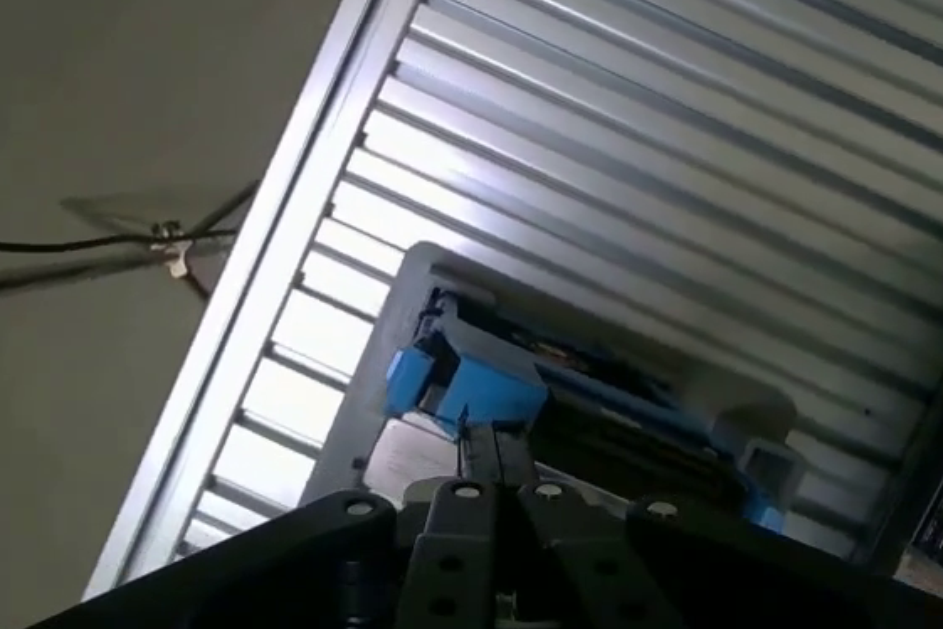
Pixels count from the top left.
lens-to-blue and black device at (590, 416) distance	18.9 centimeters.
